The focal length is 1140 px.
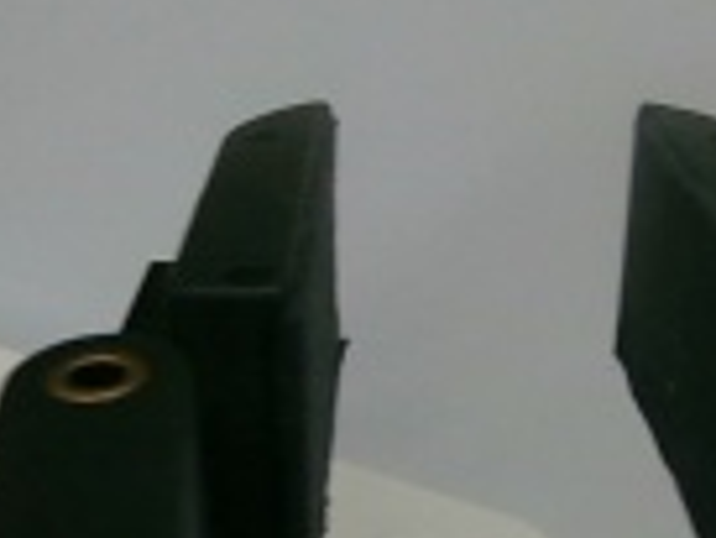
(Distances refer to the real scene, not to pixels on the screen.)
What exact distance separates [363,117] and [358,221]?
0.101 ft

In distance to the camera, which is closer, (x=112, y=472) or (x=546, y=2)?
(x=112, y=472)

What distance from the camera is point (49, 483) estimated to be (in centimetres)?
6.8

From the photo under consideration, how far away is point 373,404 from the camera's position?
24.4 cm

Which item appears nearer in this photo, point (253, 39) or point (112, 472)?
point (112, 472)

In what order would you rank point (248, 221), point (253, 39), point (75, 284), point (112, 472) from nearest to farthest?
point (112, 472), point (248, 221), point (75, 284), point (253, 39)

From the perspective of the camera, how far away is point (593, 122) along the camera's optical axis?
0.283 meters

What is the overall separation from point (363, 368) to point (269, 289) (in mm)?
167

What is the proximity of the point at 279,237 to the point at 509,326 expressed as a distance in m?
0.171

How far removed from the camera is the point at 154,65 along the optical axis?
289mm

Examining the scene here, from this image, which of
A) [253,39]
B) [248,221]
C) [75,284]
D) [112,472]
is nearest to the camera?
[112,472]

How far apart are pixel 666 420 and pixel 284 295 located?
0.038 m

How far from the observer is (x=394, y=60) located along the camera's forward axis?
292mm

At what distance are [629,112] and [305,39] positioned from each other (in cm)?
8.5

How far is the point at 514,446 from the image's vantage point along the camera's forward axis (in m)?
0.240

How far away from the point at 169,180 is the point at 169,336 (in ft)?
0.630

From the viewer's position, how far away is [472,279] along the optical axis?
0.260m

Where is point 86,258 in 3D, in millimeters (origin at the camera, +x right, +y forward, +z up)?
(-61, 261, 2)

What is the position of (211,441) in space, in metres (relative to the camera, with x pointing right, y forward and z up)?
(-0.011, 0.085, -0.013)

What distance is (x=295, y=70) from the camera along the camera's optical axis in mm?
289

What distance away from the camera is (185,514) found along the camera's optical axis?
6.6cm

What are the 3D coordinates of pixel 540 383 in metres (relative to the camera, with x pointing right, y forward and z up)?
(0.040, 0.247, -0.025)
